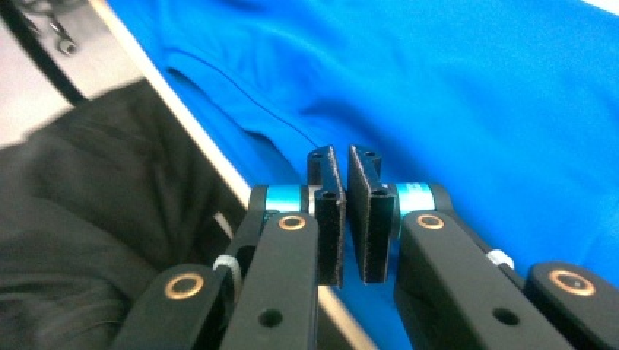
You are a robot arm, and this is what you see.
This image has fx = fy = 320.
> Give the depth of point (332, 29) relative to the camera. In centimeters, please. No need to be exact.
20 centimeters
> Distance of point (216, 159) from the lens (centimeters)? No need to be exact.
17 centimeters
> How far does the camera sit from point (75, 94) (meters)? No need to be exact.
0.49 meters
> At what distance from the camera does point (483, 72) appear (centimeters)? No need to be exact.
17 centimeters
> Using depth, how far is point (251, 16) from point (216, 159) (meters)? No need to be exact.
0.11 meters
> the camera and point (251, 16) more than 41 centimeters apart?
No
